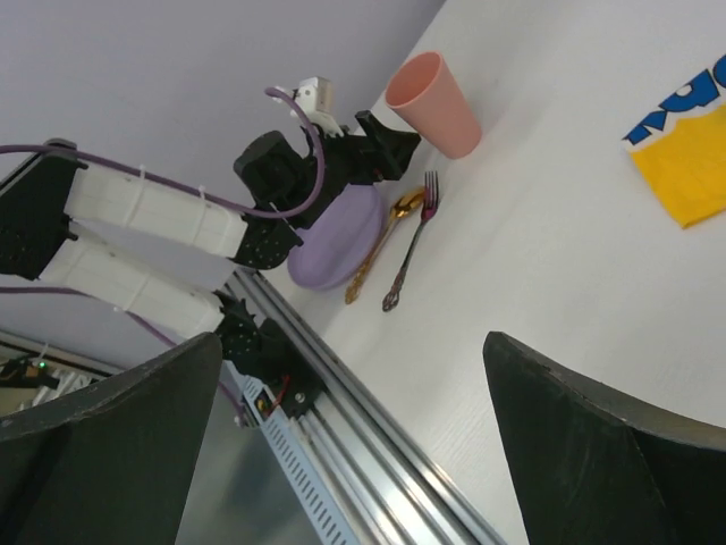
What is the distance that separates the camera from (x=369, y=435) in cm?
52.0

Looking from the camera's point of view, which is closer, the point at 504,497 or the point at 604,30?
the point at 504,497

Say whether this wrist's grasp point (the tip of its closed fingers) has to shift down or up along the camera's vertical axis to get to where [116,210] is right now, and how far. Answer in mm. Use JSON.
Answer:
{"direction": "up", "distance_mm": 86}

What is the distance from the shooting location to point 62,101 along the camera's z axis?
655mm

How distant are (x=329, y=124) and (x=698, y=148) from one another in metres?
0.384

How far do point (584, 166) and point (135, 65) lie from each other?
2.170ft

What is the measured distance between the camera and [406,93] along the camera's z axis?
0.585 meters

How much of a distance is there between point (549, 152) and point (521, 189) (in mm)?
53

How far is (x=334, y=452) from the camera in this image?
1.780 ft

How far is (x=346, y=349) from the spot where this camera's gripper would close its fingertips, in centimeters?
46.4

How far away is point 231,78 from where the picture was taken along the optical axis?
0.760 m

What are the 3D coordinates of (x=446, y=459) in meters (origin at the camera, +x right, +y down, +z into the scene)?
(0.084, 0.184, 0.444)

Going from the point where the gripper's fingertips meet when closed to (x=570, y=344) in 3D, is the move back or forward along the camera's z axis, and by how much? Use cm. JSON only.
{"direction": "forward", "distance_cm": 26.4}

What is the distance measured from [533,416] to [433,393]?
39.1 centimetres

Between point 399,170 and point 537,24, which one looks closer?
point 399,170

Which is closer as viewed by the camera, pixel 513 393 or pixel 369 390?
pixel 513 393

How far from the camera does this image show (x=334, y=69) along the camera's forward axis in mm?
844

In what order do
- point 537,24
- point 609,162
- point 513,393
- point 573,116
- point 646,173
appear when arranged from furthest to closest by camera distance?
point 537,24 → point 573,116 → point 609,162 → point 646,173 → point 513,393

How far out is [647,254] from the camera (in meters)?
0.399

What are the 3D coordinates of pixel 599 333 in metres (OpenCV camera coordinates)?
(0.214, 0.051, 0.400)

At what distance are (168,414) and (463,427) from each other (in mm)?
391

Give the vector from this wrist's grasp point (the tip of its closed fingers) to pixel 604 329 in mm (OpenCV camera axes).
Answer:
(221, 28, 249)

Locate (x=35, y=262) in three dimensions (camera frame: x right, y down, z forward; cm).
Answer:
(-30.6, -1.3, 41.1)

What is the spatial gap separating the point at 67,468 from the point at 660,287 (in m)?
0.436

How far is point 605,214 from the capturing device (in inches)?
17.43

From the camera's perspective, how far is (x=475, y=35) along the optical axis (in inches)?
28.23

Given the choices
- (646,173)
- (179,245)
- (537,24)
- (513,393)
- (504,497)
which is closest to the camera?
(513,393)
